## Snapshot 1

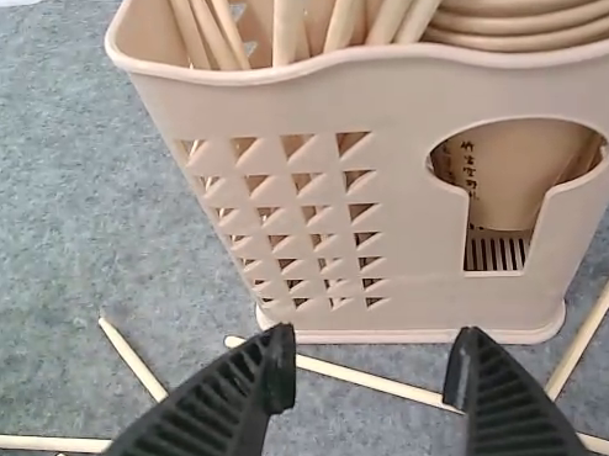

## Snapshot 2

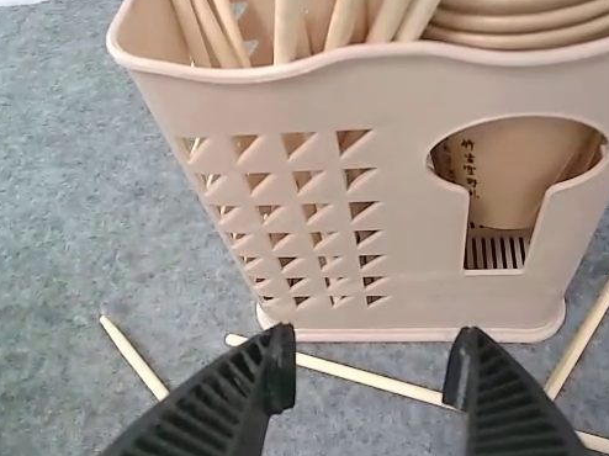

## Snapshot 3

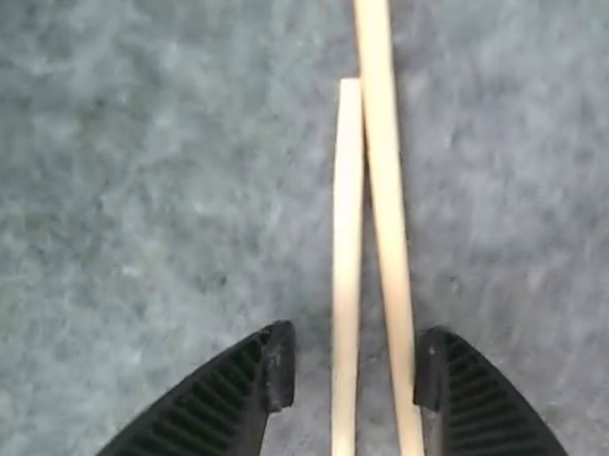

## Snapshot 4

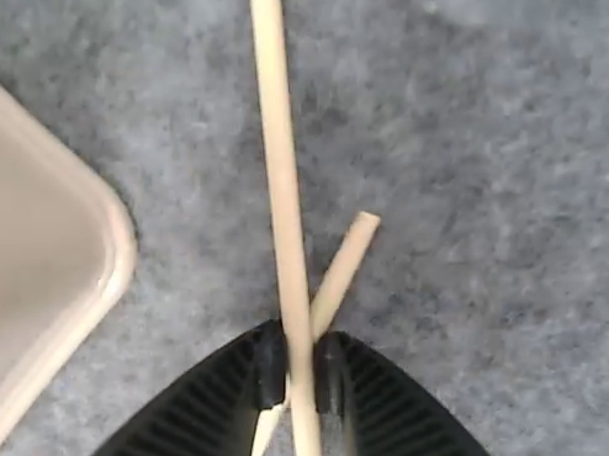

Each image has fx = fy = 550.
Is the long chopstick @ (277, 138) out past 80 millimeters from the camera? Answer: yes
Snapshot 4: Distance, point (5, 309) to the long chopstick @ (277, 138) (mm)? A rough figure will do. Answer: Looks like 75 millimeters.
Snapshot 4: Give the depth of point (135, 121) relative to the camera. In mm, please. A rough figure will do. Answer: Somewhere near 124 millimeters.
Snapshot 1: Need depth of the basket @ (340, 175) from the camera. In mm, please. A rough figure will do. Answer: The basket @ (340, 175) sits about 168 millimeters away.
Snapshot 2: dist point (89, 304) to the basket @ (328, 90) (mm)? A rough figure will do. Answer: Around 211 millimeters.
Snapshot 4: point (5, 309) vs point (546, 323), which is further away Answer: Point (5, 309) is further.
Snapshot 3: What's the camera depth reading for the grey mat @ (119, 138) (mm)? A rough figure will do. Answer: Roughly 106 millimeters from the viewpoint.
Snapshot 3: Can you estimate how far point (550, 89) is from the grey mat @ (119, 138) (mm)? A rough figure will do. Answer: Around 79 millimeters, point to point.
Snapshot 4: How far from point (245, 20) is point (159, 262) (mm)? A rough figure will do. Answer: It comes to 55 millimeters.
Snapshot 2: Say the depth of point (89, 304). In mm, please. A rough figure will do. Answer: It's about 300 millimeters away.
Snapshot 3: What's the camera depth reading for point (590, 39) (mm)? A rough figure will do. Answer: Around 95 millimeters.
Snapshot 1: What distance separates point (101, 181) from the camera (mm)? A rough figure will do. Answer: It's roughly 357 millimeters from the lens.
